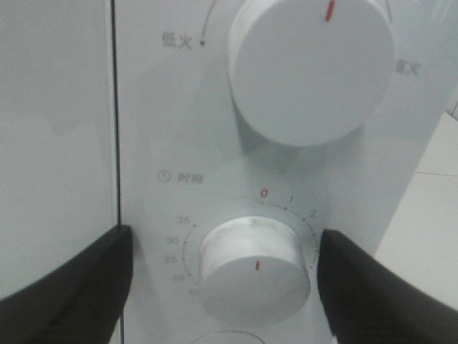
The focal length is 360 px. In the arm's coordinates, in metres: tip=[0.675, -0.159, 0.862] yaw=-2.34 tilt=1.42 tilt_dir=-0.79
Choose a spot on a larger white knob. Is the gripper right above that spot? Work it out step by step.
Larger white knob: pixel (311, 68)
Going straight down, the gripper lands at: (230, 251)
Offset right in the picture: about 0.006 m
Offset up in the picture: about -0.012 m, ignoring height (the point only appears above the landing spot because of the viewpoint)
Picture right, in the arm's axes = (cos(yaw), sin(yaw)) = (cos(-2.34), sin(-2.34)) = (-0.696, -0.718)
Picture up, in the arm's axes = (-sin(yaw), cos(yaw)) = (0.718, -0.696)
Move = offset right * picture right + offset up * picture up = 0.006 * (-0.696, -0.718) + (-0.012) * (0.718, -0.696) = (-0.013, 0.004) m
New position = tip + move = (0.675, -0.159) + (-0.013, 0.004) = (0.662, -0.155) m
Distance to move = sqrt((-0.013)^2 + 0.004^2) = 0.014 m
Lined up (within 0.02 m)? 0.014 < 0.02, so yes
